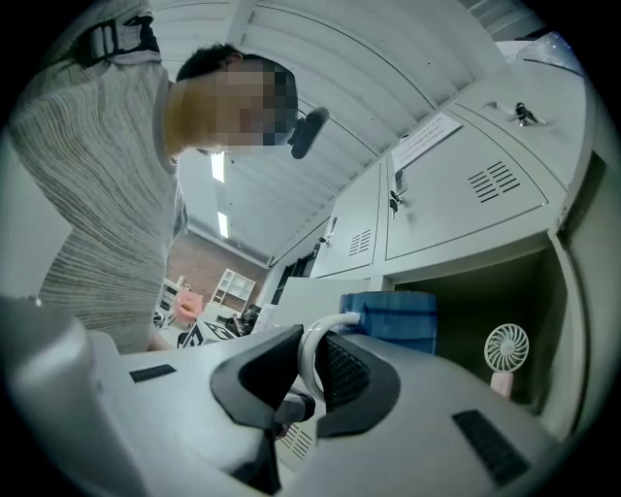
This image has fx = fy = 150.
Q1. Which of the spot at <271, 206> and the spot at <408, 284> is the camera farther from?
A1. spot at <271, 206>

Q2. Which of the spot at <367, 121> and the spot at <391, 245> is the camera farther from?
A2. spot at <367, 121>

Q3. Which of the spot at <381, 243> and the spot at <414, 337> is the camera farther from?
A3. spot at <381, 243>

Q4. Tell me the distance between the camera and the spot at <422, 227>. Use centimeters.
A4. 21.0

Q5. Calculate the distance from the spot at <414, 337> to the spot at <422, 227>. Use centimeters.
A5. 19.8

